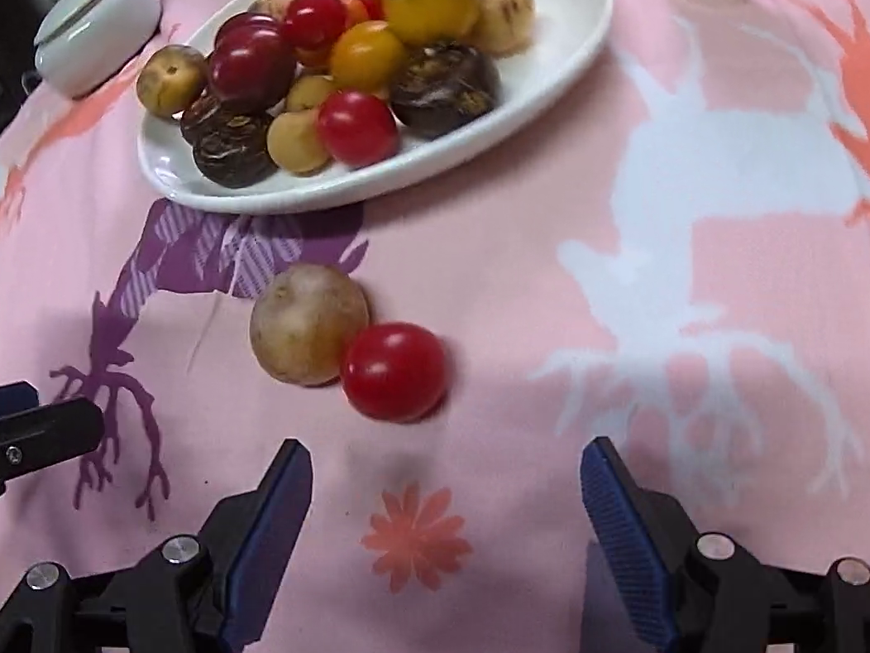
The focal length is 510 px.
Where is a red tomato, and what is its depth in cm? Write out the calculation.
Location: (393, 370)
Edges: (341, 365), (453, 379)
Size in pixels = √((453 − 341)² + (379 − 365)²) = 113 px
Real size ≈ 3.4 cm
Depth = focal length × real size / size in pixels = 510 × 3.4 / 113 = 15.3 cm
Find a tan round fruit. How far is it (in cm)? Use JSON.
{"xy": [308, 323], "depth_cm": 15.3}
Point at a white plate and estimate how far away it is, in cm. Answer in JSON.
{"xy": [562, 25], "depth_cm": 21.6}
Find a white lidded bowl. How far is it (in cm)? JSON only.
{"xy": [97, 18], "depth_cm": 31.2}
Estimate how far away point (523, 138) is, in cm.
19.9
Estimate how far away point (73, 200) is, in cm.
27.2
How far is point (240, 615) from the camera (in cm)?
6.6
